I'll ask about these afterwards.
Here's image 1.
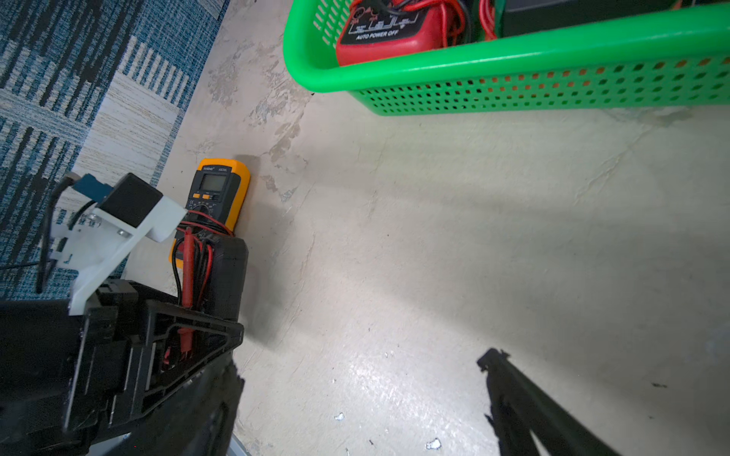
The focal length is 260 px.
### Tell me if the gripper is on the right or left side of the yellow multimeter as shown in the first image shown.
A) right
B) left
A

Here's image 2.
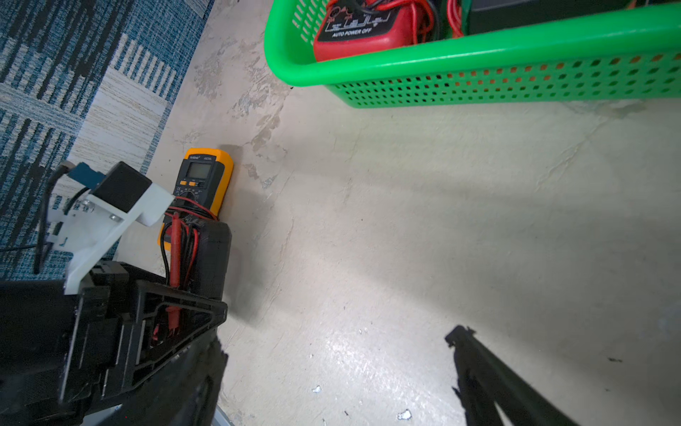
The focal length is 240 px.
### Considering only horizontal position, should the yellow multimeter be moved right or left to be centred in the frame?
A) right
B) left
A

